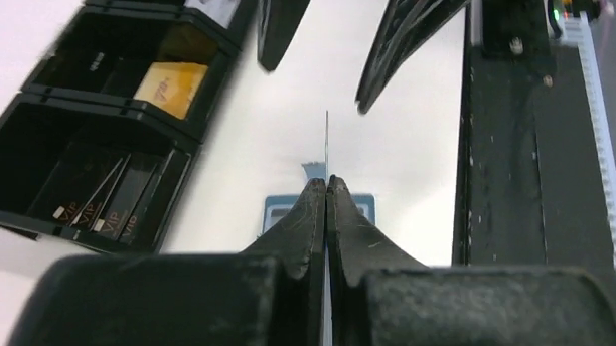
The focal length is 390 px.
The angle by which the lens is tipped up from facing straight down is 27°.
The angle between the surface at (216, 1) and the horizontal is 4°.
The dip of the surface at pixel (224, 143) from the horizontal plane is 0°.
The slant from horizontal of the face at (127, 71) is 2°.
